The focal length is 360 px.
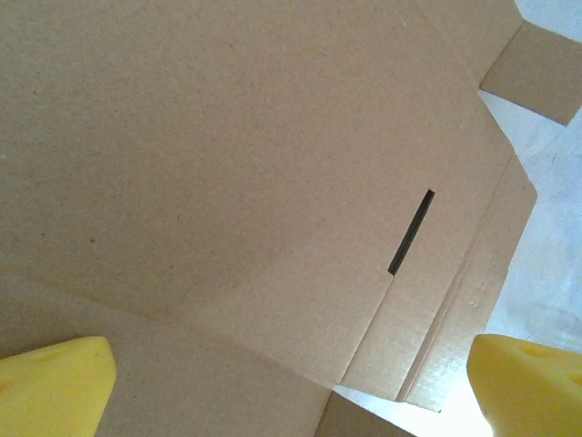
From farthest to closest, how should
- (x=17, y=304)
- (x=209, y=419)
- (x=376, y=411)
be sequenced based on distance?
(x=376, y=411)
(x=209, y=419)
(x=17, y=304)

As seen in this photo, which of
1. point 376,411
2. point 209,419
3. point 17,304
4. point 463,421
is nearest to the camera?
point 17,304

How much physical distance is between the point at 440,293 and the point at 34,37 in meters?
0.183

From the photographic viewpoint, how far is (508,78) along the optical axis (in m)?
0.178

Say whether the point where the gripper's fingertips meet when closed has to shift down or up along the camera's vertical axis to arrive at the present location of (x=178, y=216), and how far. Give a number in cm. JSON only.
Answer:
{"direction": "up", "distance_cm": 3.6}

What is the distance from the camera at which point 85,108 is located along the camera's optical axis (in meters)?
0.088

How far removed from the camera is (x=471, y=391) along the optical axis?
205 millimetres

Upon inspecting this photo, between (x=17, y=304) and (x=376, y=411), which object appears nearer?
(x=17, y=304)

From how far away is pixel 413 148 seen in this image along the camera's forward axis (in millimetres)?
155

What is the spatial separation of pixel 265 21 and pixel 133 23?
4.0 cm

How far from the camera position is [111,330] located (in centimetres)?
9.5

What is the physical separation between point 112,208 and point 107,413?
5.6 centimetres

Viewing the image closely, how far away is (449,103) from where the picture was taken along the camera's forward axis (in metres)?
0.166

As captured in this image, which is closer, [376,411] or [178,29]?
[178,29]

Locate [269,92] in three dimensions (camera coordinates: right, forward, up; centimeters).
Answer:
(-0.5, 11.5, 4.1)

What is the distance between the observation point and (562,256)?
262 millimetres

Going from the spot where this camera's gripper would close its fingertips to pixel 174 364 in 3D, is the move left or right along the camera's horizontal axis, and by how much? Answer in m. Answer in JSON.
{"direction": "left", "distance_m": 0.034}

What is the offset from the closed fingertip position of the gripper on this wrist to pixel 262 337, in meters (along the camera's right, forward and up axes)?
(-0.009, 0.029, -0.005)

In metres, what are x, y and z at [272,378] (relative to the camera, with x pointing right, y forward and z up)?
(-0.005, 0.126, -0.056)

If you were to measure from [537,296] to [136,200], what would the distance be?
10.52 inches

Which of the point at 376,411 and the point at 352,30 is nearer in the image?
the point at 352,30

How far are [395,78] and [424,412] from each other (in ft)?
0.530

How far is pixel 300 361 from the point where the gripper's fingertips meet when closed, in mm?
43

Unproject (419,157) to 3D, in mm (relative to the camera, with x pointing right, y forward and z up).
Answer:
(59, 158, 27)

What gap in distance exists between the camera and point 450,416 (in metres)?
0.194

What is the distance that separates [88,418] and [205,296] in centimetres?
4.1

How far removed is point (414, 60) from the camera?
0.493 ft
